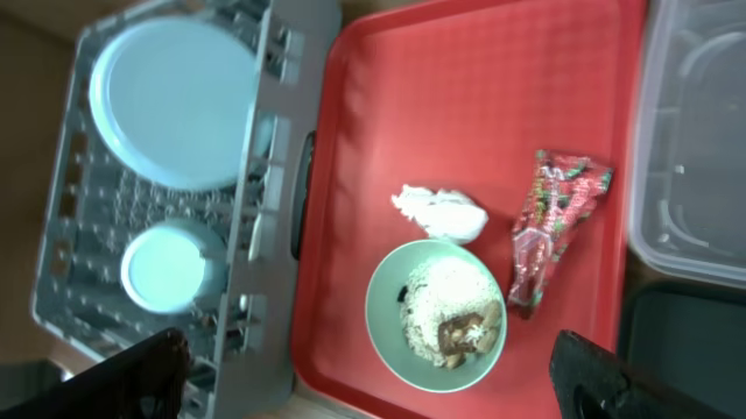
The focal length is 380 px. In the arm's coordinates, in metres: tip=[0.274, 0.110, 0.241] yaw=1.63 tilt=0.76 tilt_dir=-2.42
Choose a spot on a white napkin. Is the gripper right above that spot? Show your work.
White napkin: pixel (444, 211)
Spot straight below the gripper: (522, 291)
Offset right in the picture ≈ -0.057 m
Offset up in the picture ≈ 0.066 m
Picture right, in the arm's axes = (cos(yaw), sin(yaw)) = (cos(1.63), sin(1.63)) = (-0.059, 0.998)
Picture up, in the arm's axes = (-sin(yaw), cos(yaw)) = (-0.998, -0.059)
Move = offset right · picture right + offset up · picture up = -0.057 · (-0.059, 0.998) + 0.066 · (-0.998, -0.059) = (-0.063, -0.061) m
New position = tip + move = (0.274, 0.110) + (-0.063, -0.061) = (0.211, 0.049) m
Distance to move = √((-0.063)² + (-0.061)²) = 0.088 m
Lined up (within 0.02 m)? 0.088 ≥ 0.02, so no
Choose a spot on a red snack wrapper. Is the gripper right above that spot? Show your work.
Red snack wrapper: pixel (571, 178)
Spot straight below the gripper: (522, 291)
Offset right in the picture ≈ 0.040 m
Offset up in the picture ≈ 0.088 m
Picture right, in the arm's axes = (cos(yaw), sin(yaw)) = (cos(1.63), sin(1.63)) = (-0.059, 0.998)
Picture up, in the arm's axes = (-sin(yaw), cos(yaw)) = (-0.998, -0.059)
Move = offset right · picture right + offset up · picture up = 0.040 · (-0.059, 0.998) + 0.088 · (-0.998, -0.059) = (-0.090, 0.035) m
New position = tip + move = (0.274, 0.110) + (-0.090, 0.035) = (0.184, 0.145) m
Distance to move = √((-0.090)² + 0.035²) = 0.097 m
Lined up (within 0.02 m)? 0.097 ≥ 0.02, so no
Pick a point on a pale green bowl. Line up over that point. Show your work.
Pale green bowl: pixel (438, 380)
Spot straight below the gripper: (522, 291)
Offset right in the picture ≈ -0.066 m
Offset up in the picture ≈ -0.073 m
Picture right, in the arm's axes = (cos(yaw), sin(yaw)) = (cos(1.63), sin(1.63)) = (-0.059, 0.998)
Picture up, in the arm's axes = (-sin(yaw), cos(yaw)) = (-0.998, -0.059)
Move = offset right · picture right + offset up · picture up = -0.066 · (-0.059, 0.998) + (-0.073) · (-0.998, -0.059) = (0.077, -0.062) m
New position = tip + move = (0.274, 0.110) + (0.077, -0.062) = (0.351, 0.048) m
Distance to move = √(0.077² + (-0.062)²) = 0.099 m
Lined up before the move (within 0.02 m)? 0.099 ≥ 0.02, so no
